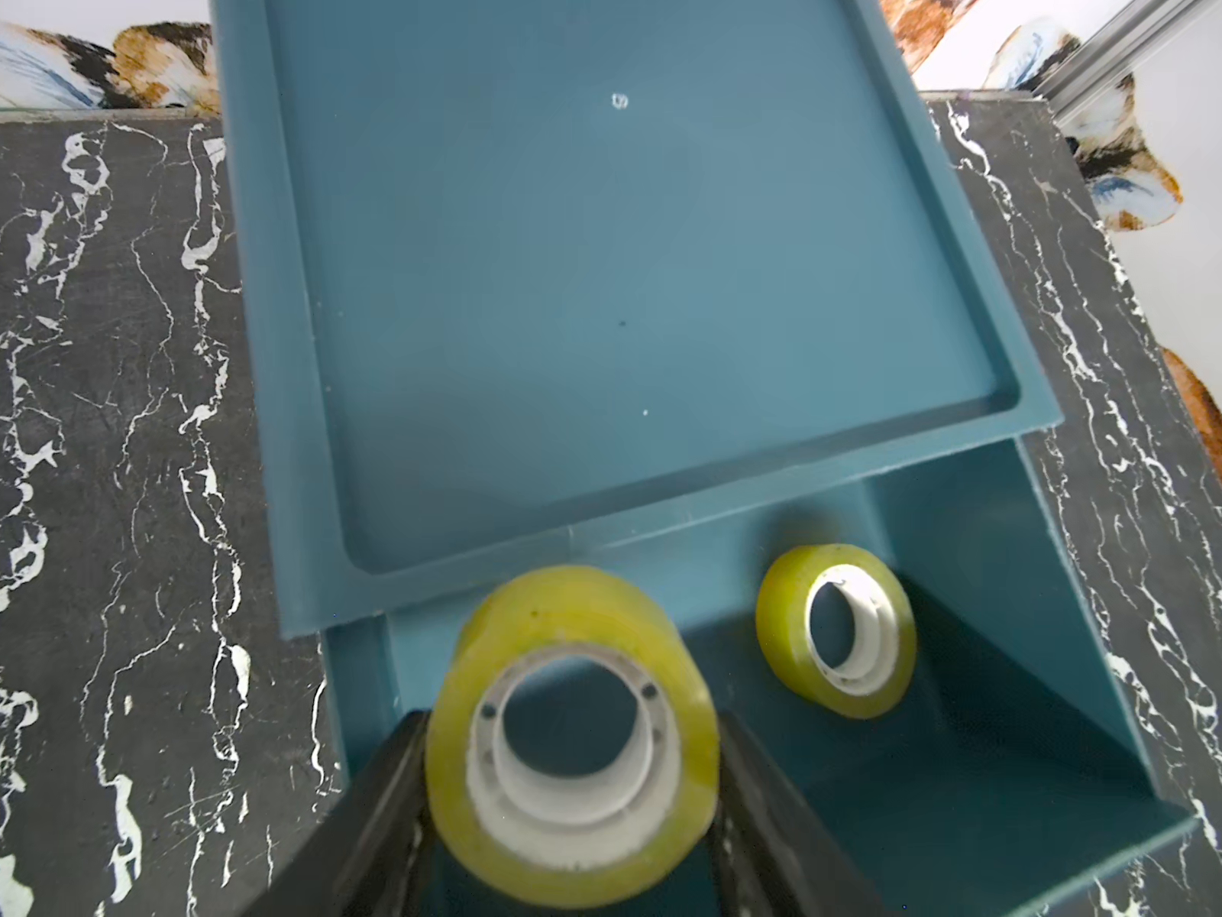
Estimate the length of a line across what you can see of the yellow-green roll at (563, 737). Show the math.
True size ≈ 4.6 cm
Opposite edges: (428, 737), (719, 737)
Size in pixels = 719 − 428 = 291 px
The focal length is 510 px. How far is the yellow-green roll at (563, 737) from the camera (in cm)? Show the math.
Distance from the camera = focal length × true size / size in pixels = 510 × 4.6 / 291 = 8.1 cm
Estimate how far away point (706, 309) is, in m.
0.123
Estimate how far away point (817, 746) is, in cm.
17.1
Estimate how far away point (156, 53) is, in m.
0.332
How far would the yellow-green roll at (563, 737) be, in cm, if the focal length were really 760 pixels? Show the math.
Distance from the camera = focal length × true size / size in pixels = 760 × 4.6 / 291 = 12.0 cm
